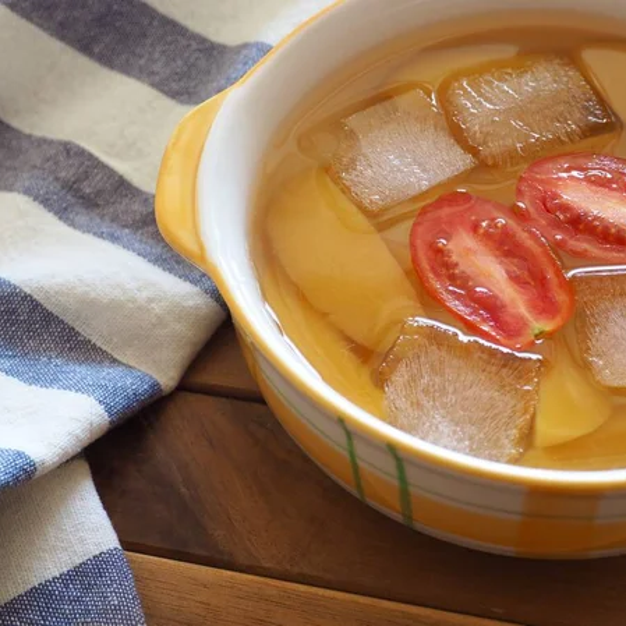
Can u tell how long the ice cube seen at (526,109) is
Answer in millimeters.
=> 30
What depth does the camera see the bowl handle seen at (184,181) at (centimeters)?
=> 28.8
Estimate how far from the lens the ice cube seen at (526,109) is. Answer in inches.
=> 12.5
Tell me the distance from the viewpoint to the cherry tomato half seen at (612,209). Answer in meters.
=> 0.299
